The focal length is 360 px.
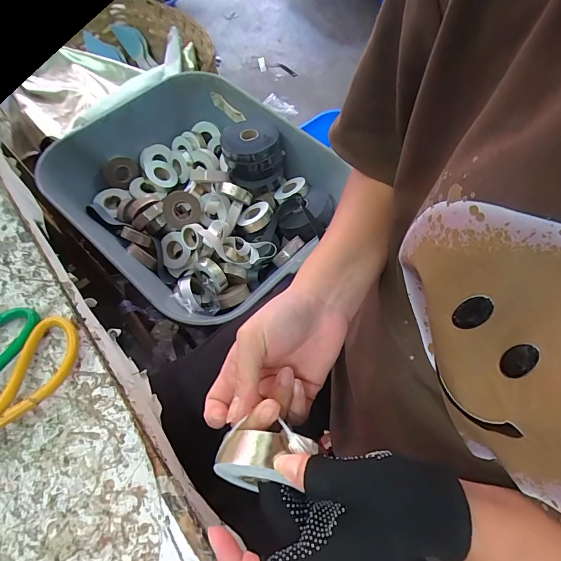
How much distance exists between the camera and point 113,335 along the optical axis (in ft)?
1.485

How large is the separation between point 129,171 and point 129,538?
2.852ft

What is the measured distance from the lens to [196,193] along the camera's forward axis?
2.790 feet

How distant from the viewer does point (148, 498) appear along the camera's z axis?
0.289m

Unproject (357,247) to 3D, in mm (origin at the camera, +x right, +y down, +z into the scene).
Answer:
(67, -29, 315)

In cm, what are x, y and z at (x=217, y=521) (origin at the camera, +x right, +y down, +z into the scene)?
(-6.1, 23.3, 35.1)

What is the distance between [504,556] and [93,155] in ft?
3.373

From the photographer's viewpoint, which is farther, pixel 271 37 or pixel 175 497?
pixel 271 37

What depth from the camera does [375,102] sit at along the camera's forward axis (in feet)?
1.013

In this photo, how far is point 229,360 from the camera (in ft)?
0.945

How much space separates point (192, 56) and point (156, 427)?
52.03 inches

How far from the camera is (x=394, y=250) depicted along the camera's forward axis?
12.78 inches

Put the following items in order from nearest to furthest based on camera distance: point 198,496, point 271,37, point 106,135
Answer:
point 198,496, point 106,135, point 271,37

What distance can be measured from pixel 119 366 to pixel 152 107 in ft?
2.455

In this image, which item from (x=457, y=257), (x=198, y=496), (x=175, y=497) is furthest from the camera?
(x=198, y=496)

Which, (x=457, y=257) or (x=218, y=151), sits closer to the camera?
(x=457, y=257)

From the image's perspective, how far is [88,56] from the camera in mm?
1280

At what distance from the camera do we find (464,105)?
0.221m

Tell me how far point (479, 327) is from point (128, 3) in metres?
1.603

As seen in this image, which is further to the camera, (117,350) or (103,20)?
(103,20)

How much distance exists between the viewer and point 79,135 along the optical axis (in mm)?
879

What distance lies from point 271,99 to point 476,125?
1.346 meters

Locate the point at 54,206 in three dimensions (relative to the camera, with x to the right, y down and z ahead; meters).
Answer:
(-0.461, -0.151, 0.740)
